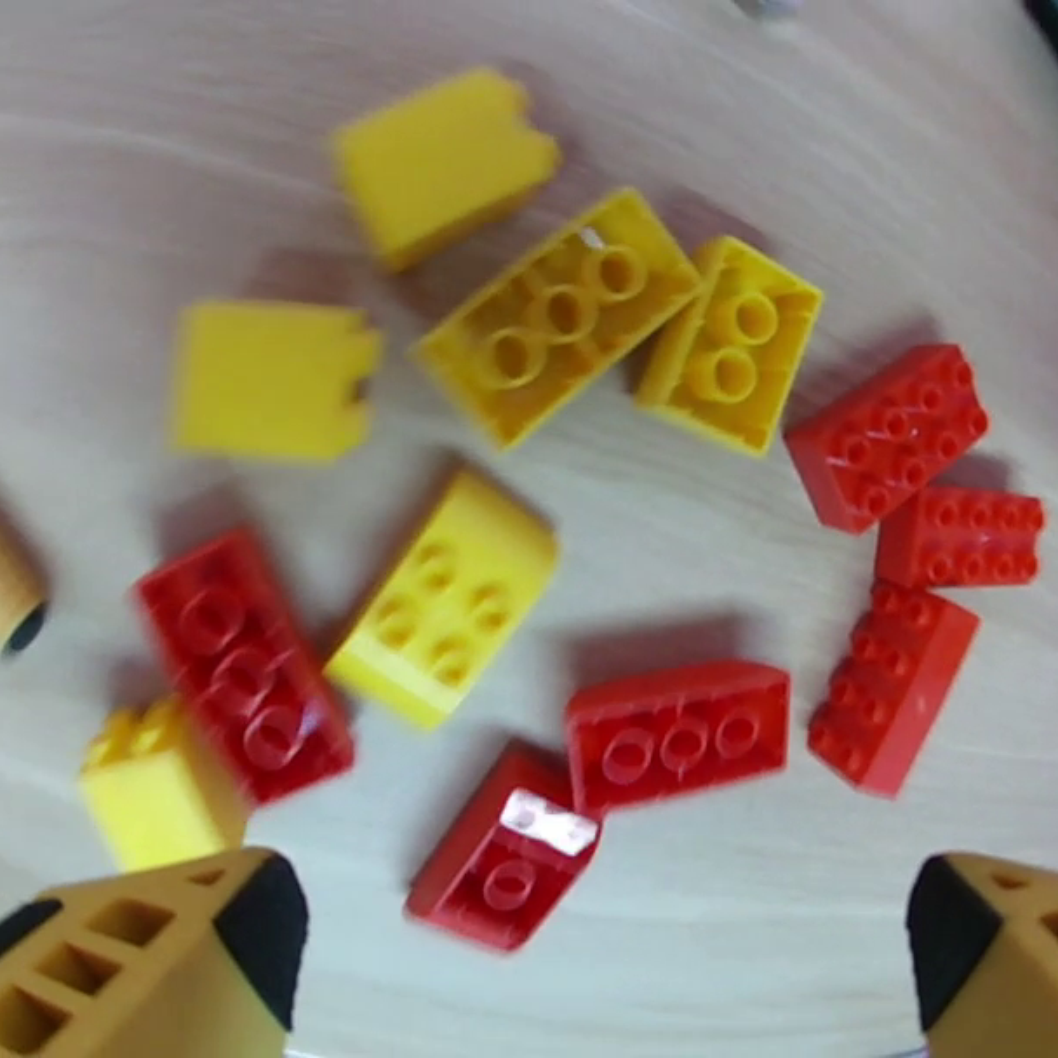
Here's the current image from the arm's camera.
Operator: The arm nudges the red lego near [902, 427] directly toward the big yellow lego near [475, 568]. In which image direction does the red lego near [902, 427] move, left or right? Answer in JSON.
Robot: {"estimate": "left"}
Operator: Picture this frame reflected across its horizontal center line. On which side of the red lego near [902, 427], left or right, does the big yellow lego near [475, 568] land? Answer in JSON.
Robot: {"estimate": "left"}
